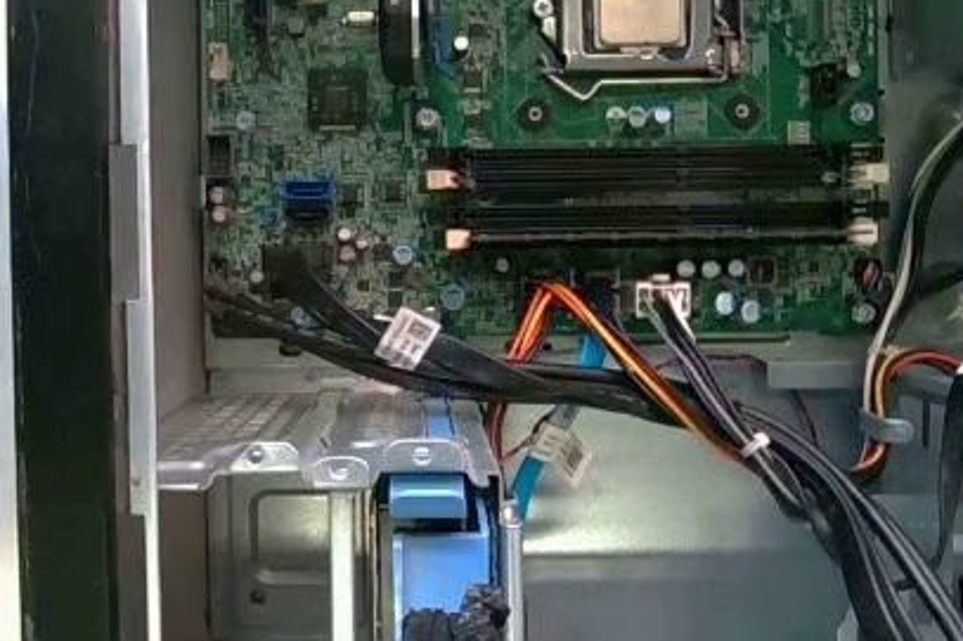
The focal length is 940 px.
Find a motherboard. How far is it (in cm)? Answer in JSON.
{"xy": [543, 22], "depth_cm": 33.7}
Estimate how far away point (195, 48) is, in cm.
34.1
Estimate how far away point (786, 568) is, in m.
0.36
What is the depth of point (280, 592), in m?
0.36
